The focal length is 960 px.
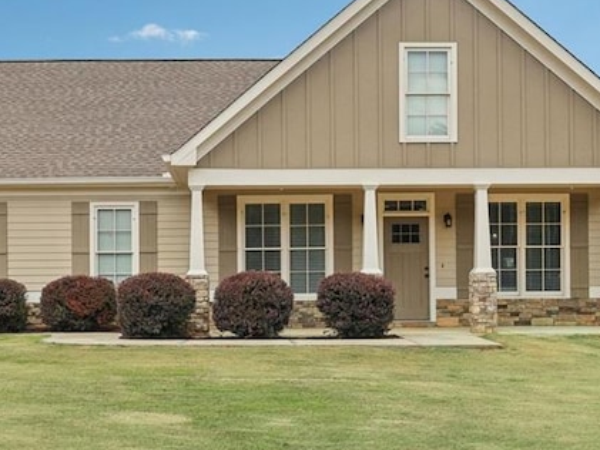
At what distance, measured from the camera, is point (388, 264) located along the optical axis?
2050 centimetres

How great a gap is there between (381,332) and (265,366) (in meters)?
3.88

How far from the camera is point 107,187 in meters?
20.4

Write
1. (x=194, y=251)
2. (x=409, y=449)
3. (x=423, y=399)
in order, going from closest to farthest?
1. (x=409, y=449)
2. (x=423, y=399)
3. (x=194, y=251)

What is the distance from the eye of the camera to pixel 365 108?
18.3 metres

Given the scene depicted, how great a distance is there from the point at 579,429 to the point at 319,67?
10012mm

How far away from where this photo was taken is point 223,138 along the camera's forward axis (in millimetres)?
18152

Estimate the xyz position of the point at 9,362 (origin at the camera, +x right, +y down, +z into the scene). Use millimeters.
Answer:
(-4358, 2063, 14358)

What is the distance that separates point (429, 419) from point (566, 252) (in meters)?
11.4

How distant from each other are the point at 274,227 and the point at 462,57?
5.19 meters

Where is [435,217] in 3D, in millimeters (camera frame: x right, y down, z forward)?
(2863, -167, 20514)

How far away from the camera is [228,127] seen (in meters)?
18.1

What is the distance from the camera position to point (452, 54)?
18.5 metres

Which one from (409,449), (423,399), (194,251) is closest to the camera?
(409,449)

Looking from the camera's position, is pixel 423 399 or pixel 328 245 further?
pixel 328 245

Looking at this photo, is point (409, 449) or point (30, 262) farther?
point (30, 262)

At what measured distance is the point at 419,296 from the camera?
2057 centimetres

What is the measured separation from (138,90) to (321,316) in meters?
8.08

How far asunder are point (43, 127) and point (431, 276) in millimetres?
9496

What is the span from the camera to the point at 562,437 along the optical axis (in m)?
9.48

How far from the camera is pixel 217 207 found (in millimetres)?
20231

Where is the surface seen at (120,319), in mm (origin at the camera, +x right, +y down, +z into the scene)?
(-3277, 1730, 17531)
